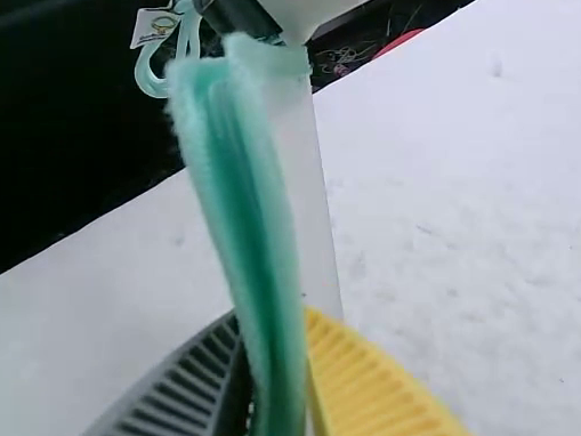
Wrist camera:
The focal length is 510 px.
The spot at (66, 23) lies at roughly 61.4 cm from the camera.
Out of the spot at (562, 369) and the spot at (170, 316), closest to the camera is the spot at (562, 369).
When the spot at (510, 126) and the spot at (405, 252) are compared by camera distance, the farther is the spot at (510, 126).
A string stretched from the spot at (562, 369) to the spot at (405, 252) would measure 12.7 cm.
